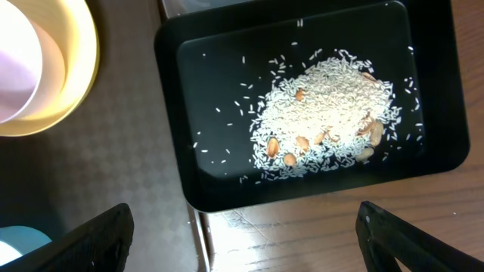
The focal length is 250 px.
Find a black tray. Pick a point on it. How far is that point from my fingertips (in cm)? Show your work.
Where the fingertips would meet: at (239, 225), depth ≈ 9.5 cm
Black tray: at (204, 41), depth ≈ 26.2 cm
Forward = object depth - fingertip depth = 26.2 - 9.5 = 16.7 cm
Right of the fingertips ≈ -3.7 cm
Down from the fingertips ≈ -13.5 cm
Straight-line distance = √(forward² + right² + down²) = √(16.7² + (-3.7)² + (-13.5)²) = 21.8 cm
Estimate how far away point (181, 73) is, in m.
0.26
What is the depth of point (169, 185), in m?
0.27
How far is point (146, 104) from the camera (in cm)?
26.8
